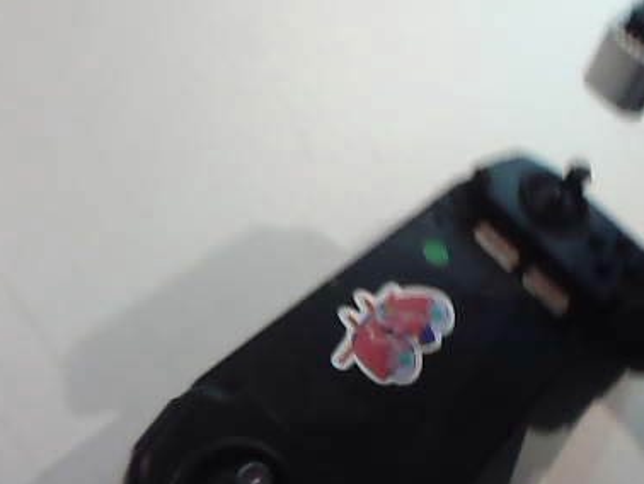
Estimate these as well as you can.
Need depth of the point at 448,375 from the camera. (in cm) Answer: 25.1 centimeters.
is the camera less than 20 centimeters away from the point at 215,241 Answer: No.
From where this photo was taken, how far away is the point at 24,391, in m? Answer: 0.242 meters.
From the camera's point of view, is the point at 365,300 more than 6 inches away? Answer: Yes.
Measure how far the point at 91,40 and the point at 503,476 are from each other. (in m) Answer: 0.225 meters.
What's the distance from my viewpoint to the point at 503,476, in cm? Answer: 26.5 centimeters.
